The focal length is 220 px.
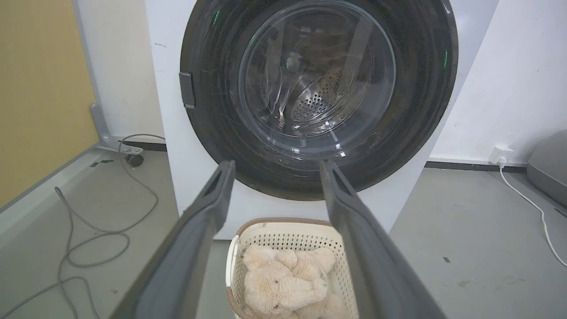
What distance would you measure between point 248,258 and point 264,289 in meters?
0.077

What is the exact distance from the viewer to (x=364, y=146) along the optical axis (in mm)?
475

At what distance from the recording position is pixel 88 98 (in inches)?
33.62

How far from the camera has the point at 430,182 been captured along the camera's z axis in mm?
1052

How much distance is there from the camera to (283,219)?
0.570m

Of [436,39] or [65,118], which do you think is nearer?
[436,39]

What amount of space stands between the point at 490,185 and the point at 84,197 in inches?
71.62

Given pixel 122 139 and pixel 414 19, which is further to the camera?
pixel 122 139

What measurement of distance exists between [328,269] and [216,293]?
0.942ft

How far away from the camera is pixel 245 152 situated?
0.459 meters

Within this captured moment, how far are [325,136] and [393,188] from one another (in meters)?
0.228

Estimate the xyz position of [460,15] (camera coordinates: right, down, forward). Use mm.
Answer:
(317, -249, 363)

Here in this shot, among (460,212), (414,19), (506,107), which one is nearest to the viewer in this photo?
(414,19)

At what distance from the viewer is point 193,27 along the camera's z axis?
338 millimetres

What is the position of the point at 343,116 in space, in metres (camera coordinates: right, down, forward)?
(0.141, -0.089, 0.498)

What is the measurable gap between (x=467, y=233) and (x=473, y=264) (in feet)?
0.491

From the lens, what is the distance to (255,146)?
1.535ft

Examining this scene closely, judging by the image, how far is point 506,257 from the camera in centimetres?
69.5

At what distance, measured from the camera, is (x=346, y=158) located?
0.489 meters

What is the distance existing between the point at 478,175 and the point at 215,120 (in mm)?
1412

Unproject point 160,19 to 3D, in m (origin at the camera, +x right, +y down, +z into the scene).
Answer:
(-0.202, -0.226, 0.348)

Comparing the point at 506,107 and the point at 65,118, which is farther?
the point at 506,107

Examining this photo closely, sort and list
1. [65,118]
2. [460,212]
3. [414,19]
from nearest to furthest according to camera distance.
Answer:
1. [414,19]
2. [65,118]
3. [460,212]
